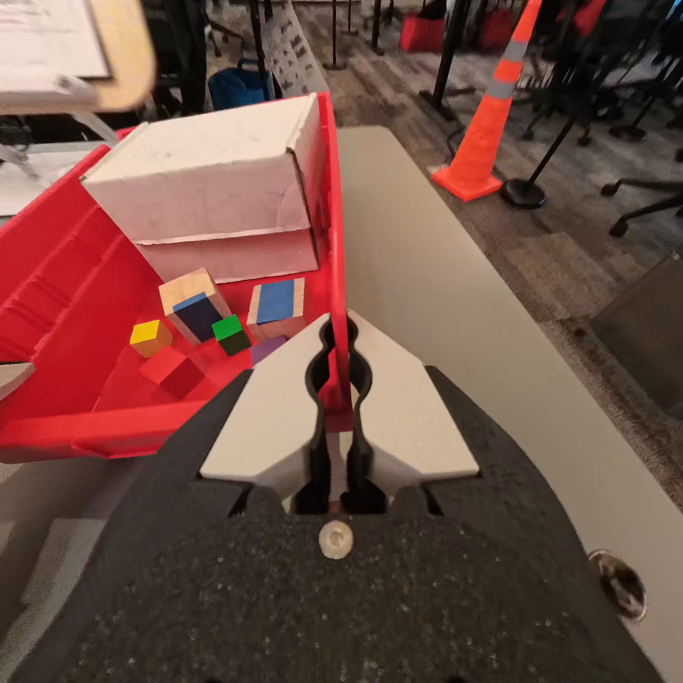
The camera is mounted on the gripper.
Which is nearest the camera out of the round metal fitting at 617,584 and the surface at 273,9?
The round metal fitting at 617,584.
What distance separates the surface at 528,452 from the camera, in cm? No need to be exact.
22 centimetres.
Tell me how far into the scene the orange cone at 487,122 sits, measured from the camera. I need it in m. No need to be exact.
1.38 metres.
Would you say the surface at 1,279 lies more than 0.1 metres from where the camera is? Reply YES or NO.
YES.
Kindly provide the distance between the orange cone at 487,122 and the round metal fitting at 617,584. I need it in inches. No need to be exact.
70 inches.
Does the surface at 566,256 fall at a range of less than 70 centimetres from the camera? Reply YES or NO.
NO.
